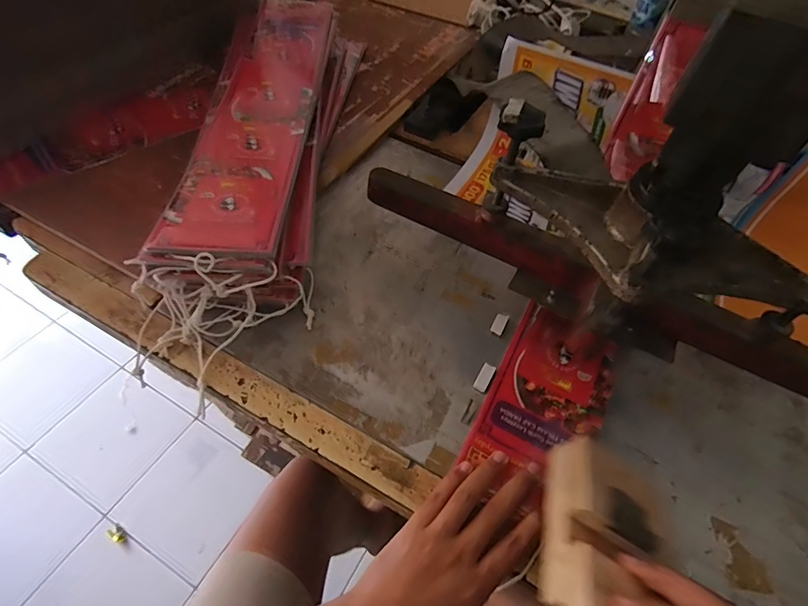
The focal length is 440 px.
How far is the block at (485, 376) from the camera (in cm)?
42.3
